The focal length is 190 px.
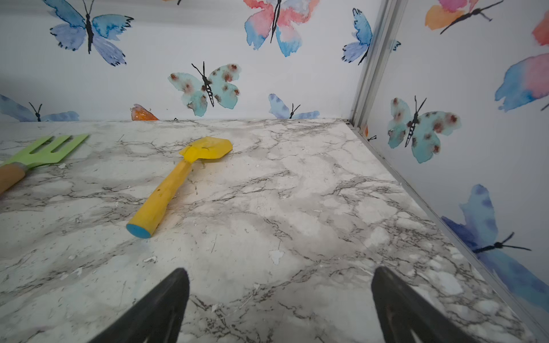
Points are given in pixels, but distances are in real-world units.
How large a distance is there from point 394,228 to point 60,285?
34.9 centimetres

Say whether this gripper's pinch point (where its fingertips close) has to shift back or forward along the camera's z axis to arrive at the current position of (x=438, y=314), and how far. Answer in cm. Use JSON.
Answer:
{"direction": "back", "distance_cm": 2.9}

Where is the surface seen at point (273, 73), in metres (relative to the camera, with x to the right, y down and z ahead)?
(-0.005, -0.202, 0.432)

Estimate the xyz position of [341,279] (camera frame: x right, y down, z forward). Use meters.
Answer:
(0.066, 0.101, 0.191)

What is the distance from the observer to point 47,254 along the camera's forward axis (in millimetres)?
191

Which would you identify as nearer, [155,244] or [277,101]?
[155,244]

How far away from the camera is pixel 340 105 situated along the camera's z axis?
0.49 meters

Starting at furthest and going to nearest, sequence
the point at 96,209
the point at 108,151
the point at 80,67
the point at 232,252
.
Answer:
the point at 80,67, the point at 108,151, the point at 96,209, the point at 232,252

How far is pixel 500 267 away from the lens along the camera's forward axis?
0.24 metres

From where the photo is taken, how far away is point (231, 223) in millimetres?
231

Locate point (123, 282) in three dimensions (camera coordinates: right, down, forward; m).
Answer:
(-0.140, 0.096, 0.176)

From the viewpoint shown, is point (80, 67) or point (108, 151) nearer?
point (108, 151)

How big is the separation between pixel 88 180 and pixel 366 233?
0.38 metres

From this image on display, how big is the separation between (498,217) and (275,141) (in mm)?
337

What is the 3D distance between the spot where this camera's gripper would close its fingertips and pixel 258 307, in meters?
0.10

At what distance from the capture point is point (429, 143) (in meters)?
0.34

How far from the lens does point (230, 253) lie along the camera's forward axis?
7.97 inches

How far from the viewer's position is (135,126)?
38.9 centimetres

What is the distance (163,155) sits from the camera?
1.064ft

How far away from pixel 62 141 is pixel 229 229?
0.34 m

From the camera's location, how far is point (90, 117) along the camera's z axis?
0.42 meters

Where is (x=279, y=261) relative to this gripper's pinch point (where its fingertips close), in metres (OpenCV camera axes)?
(0.004, 0.038, 0.105)

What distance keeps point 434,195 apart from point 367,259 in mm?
215

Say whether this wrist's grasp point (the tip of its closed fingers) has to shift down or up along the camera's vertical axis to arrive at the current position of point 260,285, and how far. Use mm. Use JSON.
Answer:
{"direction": "down", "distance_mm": 51}

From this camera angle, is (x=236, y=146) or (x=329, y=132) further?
(x=329, y=132)

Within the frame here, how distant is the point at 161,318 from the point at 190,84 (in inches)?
17.18

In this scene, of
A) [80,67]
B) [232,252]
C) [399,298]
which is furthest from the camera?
[80,67]
